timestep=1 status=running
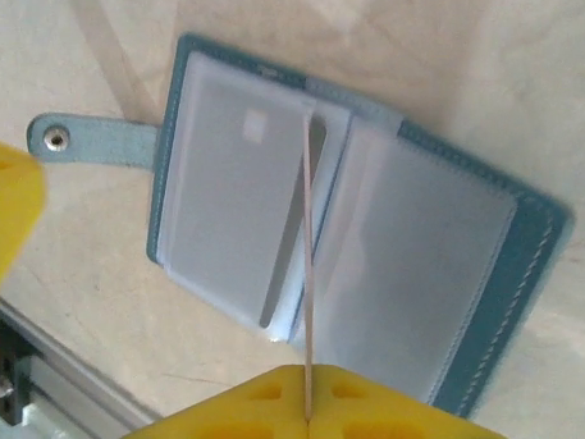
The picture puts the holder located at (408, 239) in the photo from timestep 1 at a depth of 15.2 centimeters.
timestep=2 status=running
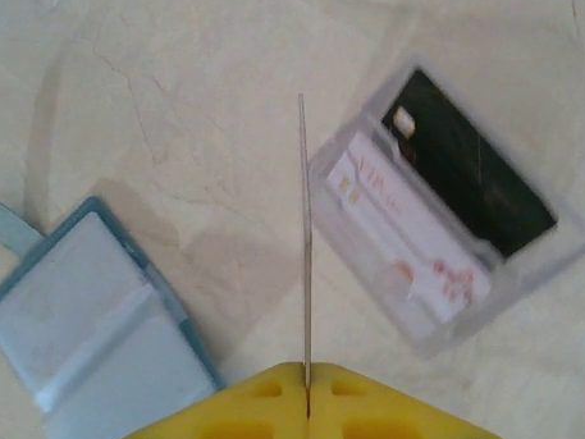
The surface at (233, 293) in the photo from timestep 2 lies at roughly 27.8 centimeters from the camera.
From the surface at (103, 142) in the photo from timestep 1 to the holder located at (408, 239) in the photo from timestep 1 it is 13.6 centimeters.
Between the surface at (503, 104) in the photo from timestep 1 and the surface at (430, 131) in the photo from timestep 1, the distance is 2.3 centimeters.
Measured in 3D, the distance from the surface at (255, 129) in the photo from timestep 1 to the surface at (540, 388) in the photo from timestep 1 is 12.7 centimeters.
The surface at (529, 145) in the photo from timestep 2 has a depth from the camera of 25.2 centimeters.
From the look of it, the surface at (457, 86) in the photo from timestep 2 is 26.5 centimeters from the camera.
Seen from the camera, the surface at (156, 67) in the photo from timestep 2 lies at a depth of 31.0 centimeters.
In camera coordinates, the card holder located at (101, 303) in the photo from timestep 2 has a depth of 28.4 centimeters.
